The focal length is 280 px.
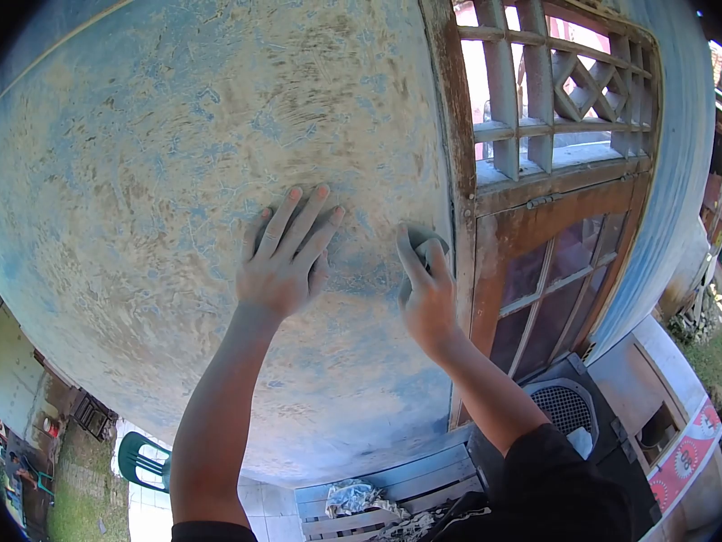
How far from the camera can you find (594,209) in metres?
0.40

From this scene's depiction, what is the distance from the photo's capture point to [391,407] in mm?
681

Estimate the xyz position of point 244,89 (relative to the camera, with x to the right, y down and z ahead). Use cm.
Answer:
(-11.4, -17.6, 20.8)

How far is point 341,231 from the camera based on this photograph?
0.33 metres

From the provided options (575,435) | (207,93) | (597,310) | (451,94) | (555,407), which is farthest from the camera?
(597,310)

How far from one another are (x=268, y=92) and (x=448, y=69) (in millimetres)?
191

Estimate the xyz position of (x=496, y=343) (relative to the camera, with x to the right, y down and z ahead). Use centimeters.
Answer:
(35.1, 18.7, 64.0)

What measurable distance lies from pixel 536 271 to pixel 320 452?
874 mm

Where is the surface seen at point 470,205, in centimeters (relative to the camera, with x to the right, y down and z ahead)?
(14.8, -9.0, 35.0)

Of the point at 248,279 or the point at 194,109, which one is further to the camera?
the point at 248,279

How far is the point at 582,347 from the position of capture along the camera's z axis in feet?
2.73

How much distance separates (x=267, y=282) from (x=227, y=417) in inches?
6.32

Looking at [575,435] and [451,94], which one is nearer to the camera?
[451,94]

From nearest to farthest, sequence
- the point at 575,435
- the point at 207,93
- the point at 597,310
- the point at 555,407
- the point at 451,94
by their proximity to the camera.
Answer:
the point at 207,93 < the point at 451,94 < the point at 575,435 < the point at 555,407 < the point at 597,310

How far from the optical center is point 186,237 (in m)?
0.28

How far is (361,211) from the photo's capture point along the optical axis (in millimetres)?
320

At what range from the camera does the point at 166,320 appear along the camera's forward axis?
349 millimetres

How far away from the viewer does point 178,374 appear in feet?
1.41

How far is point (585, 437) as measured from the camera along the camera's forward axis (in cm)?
50.8

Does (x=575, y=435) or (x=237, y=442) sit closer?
(x=237, y=442)

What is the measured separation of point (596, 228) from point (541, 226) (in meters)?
0.34

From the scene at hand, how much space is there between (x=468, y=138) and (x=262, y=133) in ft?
0.77

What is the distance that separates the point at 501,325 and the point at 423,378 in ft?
0.74
